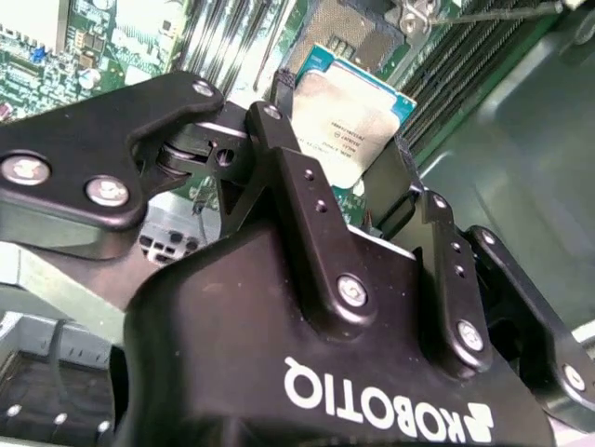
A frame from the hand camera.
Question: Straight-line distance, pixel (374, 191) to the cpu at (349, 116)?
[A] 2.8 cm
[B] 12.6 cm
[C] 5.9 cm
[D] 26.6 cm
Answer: A

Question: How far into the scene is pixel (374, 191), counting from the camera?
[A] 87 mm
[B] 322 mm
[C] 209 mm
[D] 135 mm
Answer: D

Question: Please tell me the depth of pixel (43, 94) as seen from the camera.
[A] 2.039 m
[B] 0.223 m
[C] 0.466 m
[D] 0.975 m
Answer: B

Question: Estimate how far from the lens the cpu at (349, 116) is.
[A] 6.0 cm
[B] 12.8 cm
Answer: B

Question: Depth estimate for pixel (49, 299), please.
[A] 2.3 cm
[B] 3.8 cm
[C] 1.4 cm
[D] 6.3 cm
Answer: D

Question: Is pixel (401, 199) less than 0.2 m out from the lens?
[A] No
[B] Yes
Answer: B

